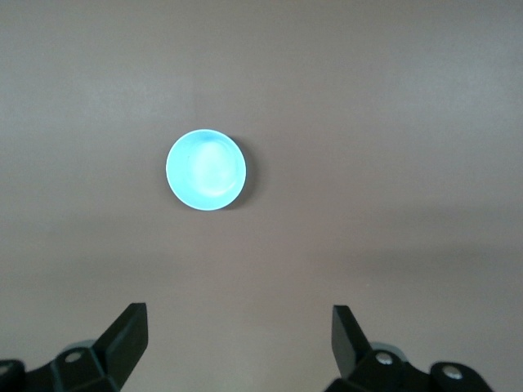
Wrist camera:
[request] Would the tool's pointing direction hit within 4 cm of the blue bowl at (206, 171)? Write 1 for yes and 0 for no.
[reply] 0
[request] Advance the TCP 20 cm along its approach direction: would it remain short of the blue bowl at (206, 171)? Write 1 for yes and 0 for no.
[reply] 1
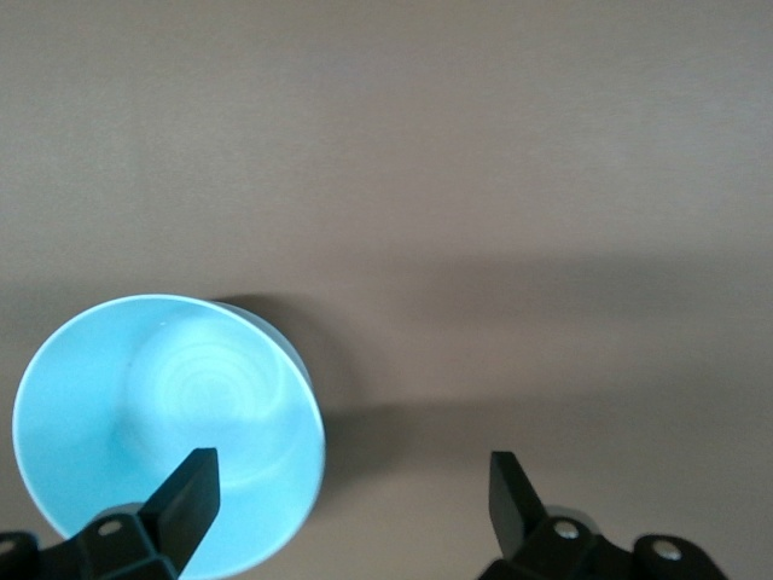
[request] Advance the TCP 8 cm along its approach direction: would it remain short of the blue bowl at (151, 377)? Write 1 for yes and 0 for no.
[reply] 0
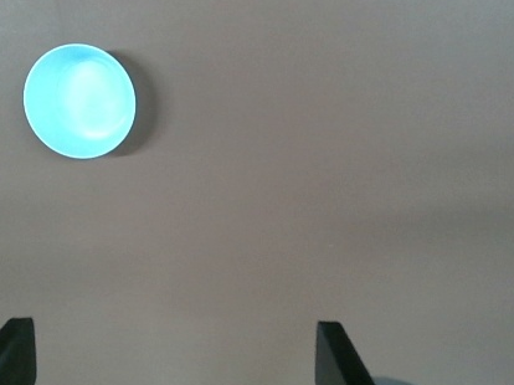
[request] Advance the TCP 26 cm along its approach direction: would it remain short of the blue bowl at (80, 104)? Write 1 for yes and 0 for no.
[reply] 1
